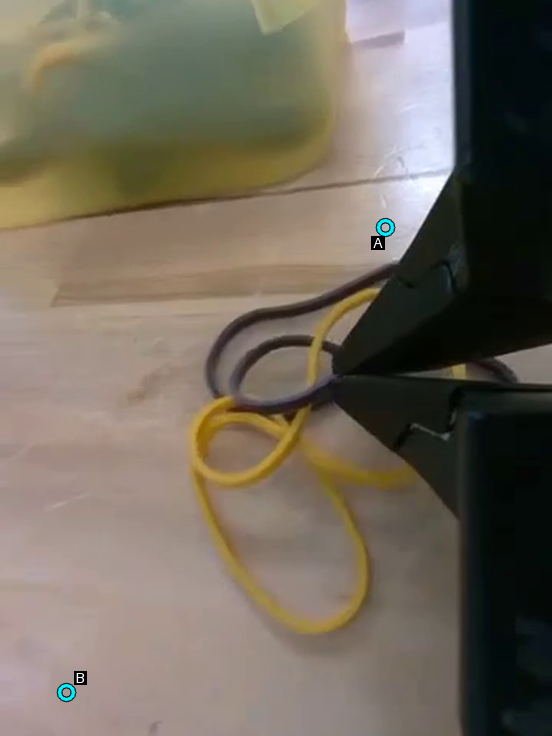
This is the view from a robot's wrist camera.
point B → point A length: 0.142 m
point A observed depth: 0.150 m
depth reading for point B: 0.099 m
